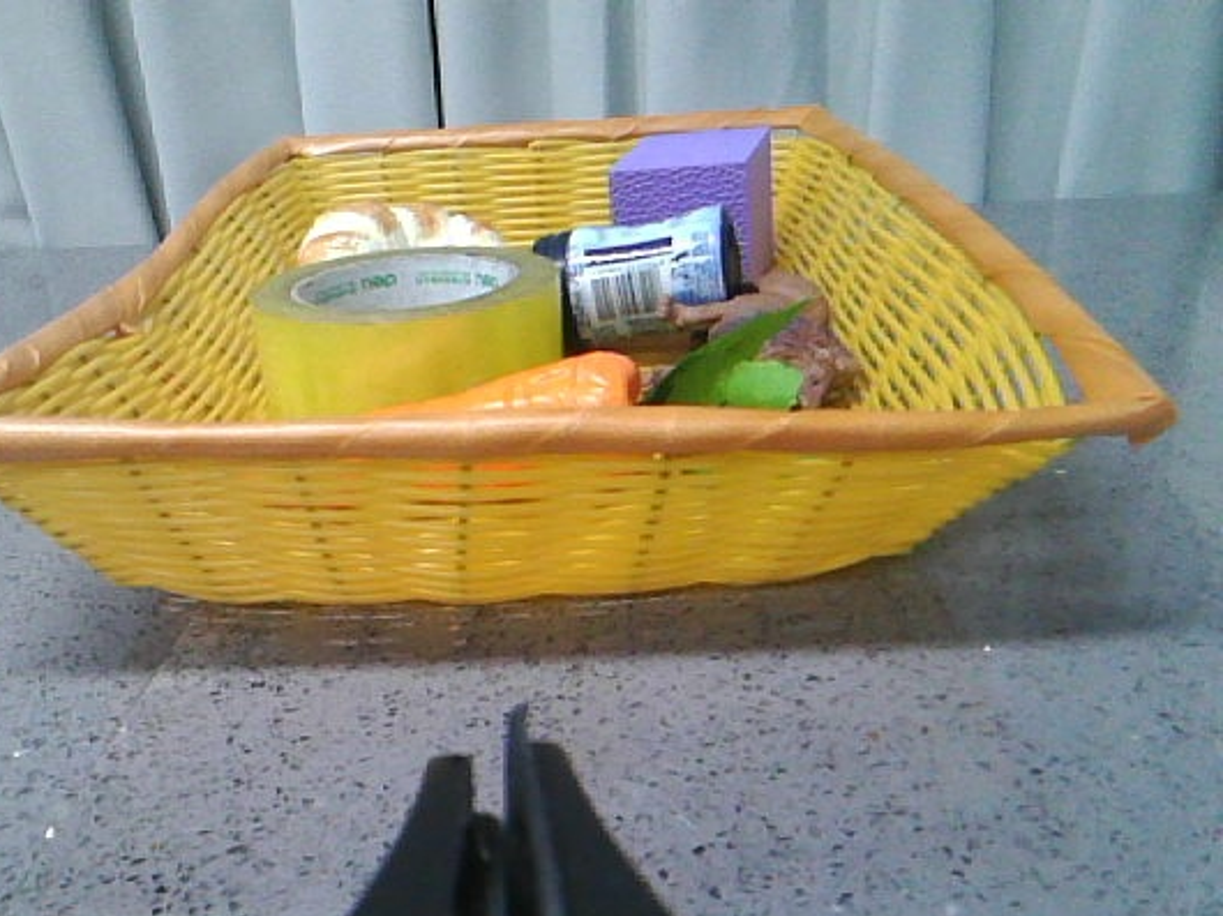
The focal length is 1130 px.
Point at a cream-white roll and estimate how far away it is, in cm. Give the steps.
Position in the image: (393, 229)
Opposite edges: (306, 236), (471, 220)
Size in the image = √((471 - 306)² + (236 - 220)²) = 166 px
Real size ≈ 7.7 cm
Distance from the camera = focal length × real size / size in the image = 1130 × 7.7 / 166 = 52.4 cm
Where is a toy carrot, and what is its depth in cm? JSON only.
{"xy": [518, 384], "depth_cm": 33.0}
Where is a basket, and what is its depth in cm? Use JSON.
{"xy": [508, 494], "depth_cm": 26.3}
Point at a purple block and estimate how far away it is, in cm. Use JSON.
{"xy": [693, 176], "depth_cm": 48.0}
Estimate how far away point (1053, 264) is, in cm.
57.0
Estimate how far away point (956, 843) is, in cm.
22.1
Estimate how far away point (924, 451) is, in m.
0.253
